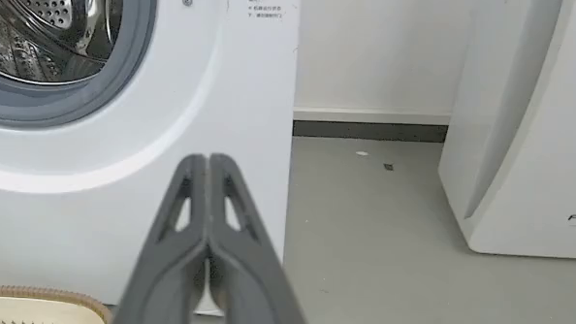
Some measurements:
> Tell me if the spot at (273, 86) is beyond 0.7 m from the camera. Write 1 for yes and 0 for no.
0
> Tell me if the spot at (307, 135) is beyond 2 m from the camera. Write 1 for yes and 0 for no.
0
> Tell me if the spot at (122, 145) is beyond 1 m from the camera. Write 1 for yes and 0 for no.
0
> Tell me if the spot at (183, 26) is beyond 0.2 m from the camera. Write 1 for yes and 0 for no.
1
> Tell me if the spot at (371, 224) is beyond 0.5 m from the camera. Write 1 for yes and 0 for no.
1
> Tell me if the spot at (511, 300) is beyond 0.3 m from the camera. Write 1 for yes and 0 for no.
1
